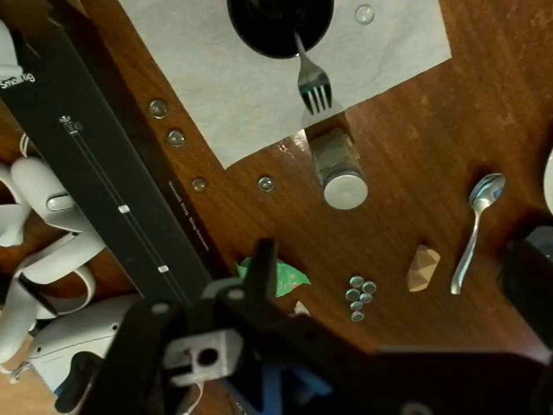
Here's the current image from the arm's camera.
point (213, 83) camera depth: 44.8 cm
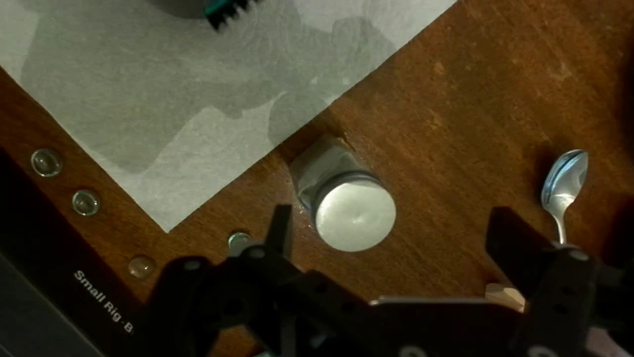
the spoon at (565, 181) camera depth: 30.3 cm
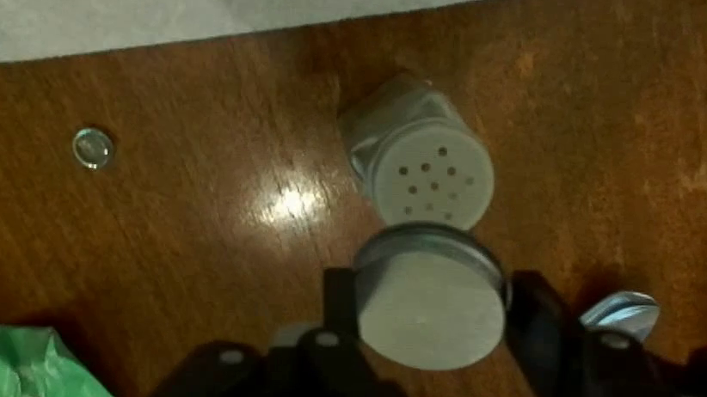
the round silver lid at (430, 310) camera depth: 16.3 cm
